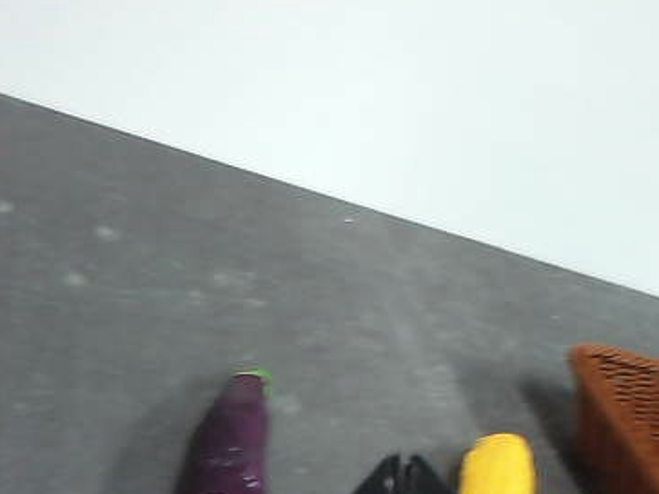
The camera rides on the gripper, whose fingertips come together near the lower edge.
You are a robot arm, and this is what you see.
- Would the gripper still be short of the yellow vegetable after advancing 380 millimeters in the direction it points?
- no
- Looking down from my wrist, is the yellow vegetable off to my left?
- no
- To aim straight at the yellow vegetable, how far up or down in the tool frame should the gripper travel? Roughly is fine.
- down by 165 millimeters
